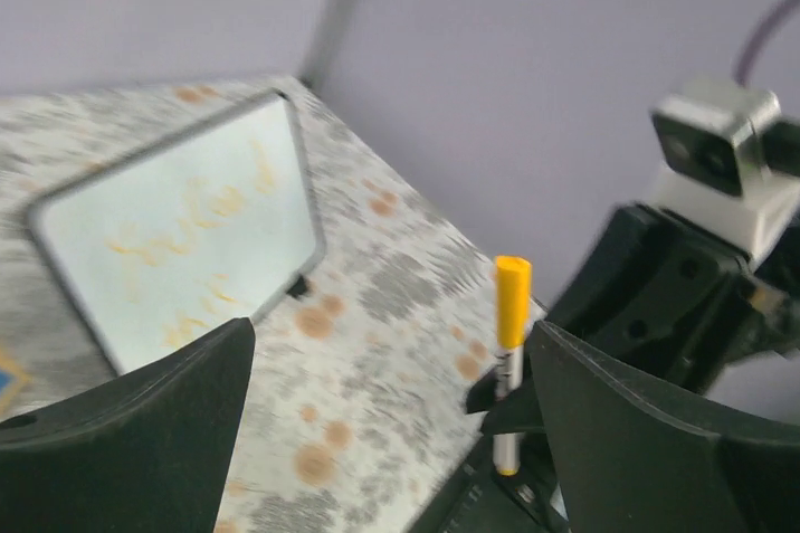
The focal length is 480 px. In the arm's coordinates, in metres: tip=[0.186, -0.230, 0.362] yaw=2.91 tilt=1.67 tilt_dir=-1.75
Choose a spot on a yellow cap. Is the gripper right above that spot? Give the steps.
Yellow cap: pixel (512, 267)
Where the gripper would land: below the picture
Error right in the picture ≈ 0.039 m
Error up in the picture ≈ 0.031 m
Picture right, in the arm's axes = (cos(yaw), sin(yaw)) = (cos(2.91), sin(2.91)) = (-0.973, 0.230)
Picture up, in the arm's axes = (-sin(yaw), cos(yaw)) = (-0.230, -0.973)
Move = error right × picture right + error up × picture up = 0.039 × (-0.973, 0.230) + 0.031 × (-0.230, -0.973) = (-0.045, -0.021) m
Target = tip + move = (0.186, -0.230) + (-0.045, -0.021) = (0.141, -0.251) m
Distance to move = √((-0.045)² + (-0.021)²) = 0.050 m
Lined up (within 0.02 m)? 0.050 ≥ 0.02, so no
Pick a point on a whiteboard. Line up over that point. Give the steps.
Whiteboard: pixel (177, 237)
Where the gripper would land: below the picture
Error right in the picture ≈ -0.111 m
Error up in the picture ≈ 0.221 m
Picture right, in the arm's axes = (cos(yaw), sin(yaw)) = (cos(2.91), sin(2.91)) = (-0.973, 0.230)
Picture up, in the arm's axes = (-sin(yaw), cos(yaw)) = (-0.230, -0.973)
Move = error right × picture right + error up × picture up = -0.111 × (-0.973, 0.230) + 0.221 × (-0.230, -0.973) = (0.057, -0.241) m
Target = tip + move = (0.186, -0.230) + (0.057, -0.241) = (0.243, -0.471) m
Distance to move = √(0.057² + (-0.241)²) = 0.248 m
Lined up to begin with (within 0.02 m)? 0.248 ≥ 0.02, so no
